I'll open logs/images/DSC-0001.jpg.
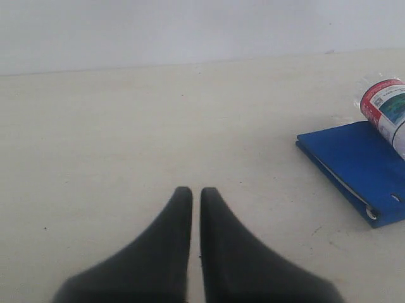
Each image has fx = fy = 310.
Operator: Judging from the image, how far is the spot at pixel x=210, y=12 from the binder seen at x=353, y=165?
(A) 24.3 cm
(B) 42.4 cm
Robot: (B) 42.4 cm
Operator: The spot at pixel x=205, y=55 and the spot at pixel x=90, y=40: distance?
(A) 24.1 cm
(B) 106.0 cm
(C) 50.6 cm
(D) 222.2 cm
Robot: (A) 24.1 cm
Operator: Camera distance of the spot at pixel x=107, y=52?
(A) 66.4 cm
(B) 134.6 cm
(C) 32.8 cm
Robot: (A) 66.4 cm
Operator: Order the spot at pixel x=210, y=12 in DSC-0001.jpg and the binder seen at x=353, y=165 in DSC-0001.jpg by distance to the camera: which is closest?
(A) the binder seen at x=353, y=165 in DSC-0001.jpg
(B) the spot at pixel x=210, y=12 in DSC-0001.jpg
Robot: (A) the binder seen at x=353, y=165 in DSC-0001.jpg
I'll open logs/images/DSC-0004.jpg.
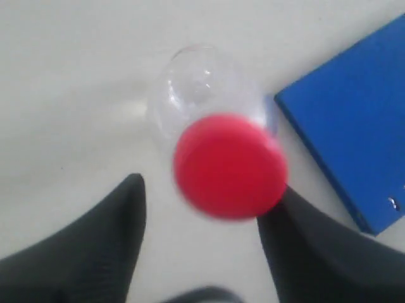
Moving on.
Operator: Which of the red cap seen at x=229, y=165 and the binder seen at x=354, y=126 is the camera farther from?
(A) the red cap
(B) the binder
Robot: (B) the binder
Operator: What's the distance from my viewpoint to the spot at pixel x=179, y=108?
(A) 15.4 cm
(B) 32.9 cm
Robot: (B) 32.9 cm
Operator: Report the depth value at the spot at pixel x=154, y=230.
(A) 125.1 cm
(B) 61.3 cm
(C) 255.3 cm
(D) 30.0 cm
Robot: (D) 30.0 cm
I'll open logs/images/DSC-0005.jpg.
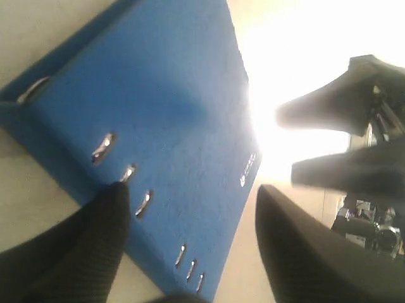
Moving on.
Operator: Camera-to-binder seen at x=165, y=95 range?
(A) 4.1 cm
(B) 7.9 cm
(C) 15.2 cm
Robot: (C) 15.2 cm
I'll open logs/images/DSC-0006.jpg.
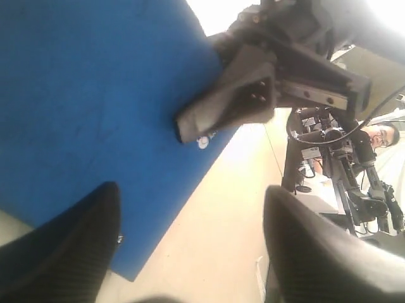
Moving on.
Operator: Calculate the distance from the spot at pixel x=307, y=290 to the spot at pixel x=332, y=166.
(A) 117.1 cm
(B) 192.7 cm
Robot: (A) 117.1 cm
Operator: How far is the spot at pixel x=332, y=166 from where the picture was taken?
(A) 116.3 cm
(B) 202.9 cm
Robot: (A) 116.3 cm
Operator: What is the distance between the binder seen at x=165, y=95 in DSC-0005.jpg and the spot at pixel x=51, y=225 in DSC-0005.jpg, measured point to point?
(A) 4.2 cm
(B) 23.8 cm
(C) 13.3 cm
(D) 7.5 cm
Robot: (D) 7.5 cm
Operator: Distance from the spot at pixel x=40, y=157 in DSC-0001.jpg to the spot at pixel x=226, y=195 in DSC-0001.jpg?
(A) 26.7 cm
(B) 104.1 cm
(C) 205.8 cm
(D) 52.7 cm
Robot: (A) 26.7 cm
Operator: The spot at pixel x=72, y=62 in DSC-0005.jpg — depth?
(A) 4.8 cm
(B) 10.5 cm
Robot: (B) 10.5 cm
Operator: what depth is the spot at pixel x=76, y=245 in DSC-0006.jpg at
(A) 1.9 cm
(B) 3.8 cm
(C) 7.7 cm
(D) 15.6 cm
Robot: (C) 7.7 cm
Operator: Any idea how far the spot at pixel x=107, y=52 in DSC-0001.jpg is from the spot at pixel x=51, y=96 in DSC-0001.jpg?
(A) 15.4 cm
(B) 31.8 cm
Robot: (A) 15.4 cm
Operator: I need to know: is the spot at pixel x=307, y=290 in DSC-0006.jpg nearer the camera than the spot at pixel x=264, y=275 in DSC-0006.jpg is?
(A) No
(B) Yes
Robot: (B) Yes
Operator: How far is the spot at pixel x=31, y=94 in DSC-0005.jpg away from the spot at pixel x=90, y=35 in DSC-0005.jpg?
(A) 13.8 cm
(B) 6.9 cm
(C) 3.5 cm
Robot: (C) 3.5 cm
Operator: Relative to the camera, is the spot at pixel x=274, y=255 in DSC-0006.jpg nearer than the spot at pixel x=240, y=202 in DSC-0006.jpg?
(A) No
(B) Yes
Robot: (B) Yes
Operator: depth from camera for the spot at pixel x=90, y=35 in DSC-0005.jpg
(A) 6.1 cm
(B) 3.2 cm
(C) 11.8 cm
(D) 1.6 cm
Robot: (C) 11.8 cm
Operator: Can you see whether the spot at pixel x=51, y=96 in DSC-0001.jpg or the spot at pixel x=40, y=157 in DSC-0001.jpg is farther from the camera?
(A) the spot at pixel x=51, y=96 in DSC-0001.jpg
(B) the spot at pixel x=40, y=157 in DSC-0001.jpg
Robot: (A) the spot at pixel x=51, y=96 in DSC-0001.jpg
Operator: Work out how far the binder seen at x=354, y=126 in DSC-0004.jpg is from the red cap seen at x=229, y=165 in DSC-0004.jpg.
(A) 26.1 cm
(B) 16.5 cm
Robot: (A) 26.1 cm
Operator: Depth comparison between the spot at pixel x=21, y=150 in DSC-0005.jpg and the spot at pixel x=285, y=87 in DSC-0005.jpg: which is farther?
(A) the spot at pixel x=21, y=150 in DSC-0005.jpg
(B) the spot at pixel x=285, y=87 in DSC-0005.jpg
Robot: (B) the spot at pixel x=285, y=87 in DSC-0005.jpg
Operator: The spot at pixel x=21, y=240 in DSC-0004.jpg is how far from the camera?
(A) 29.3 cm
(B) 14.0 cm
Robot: (A) 29.3 cm
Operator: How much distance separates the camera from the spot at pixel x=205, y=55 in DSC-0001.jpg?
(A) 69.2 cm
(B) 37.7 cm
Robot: (A) 69.2 cm
